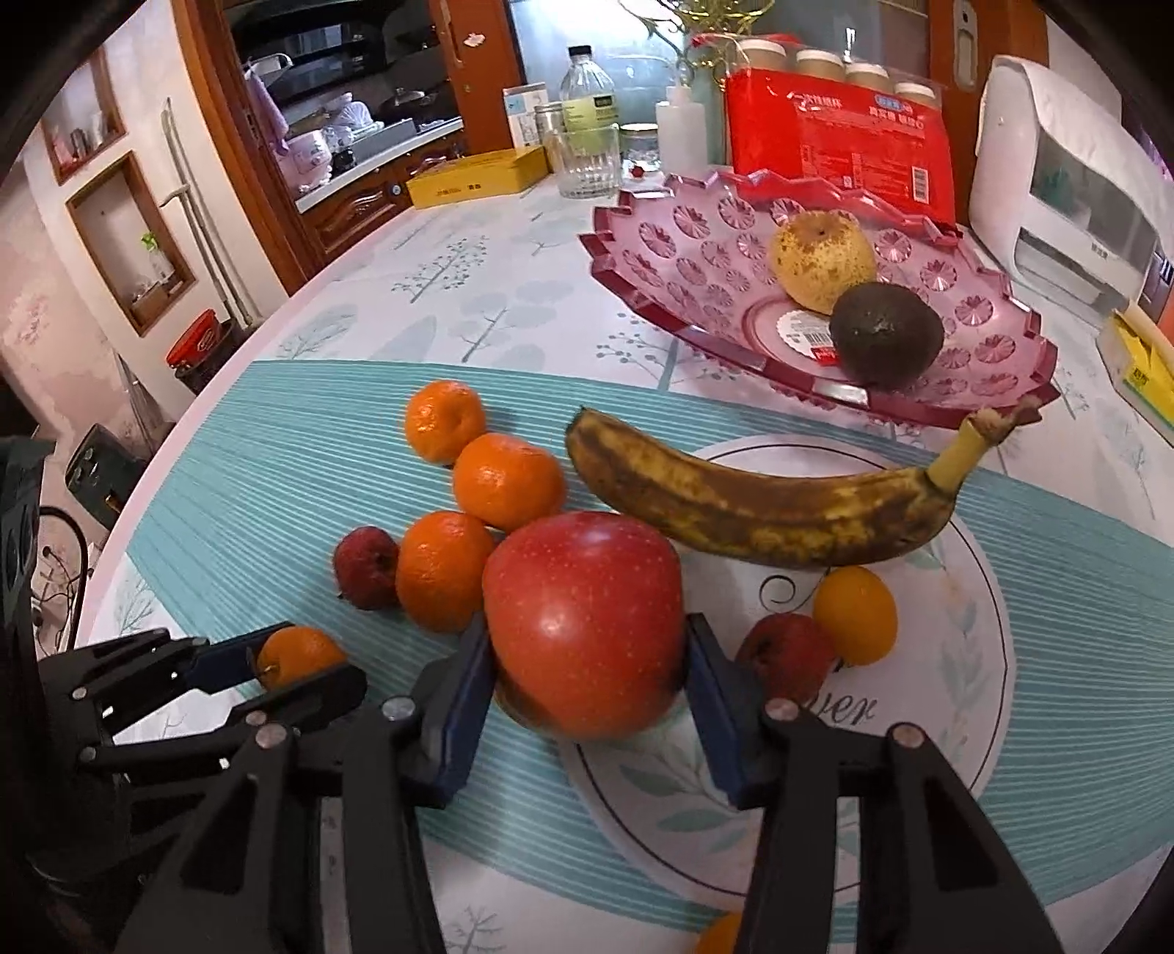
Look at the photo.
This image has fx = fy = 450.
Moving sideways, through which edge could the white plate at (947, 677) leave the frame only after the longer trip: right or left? left
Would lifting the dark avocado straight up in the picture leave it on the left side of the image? no
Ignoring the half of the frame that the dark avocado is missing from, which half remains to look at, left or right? right
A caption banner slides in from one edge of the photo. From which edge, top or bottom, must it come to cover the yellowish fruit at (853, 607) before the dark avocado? bottom
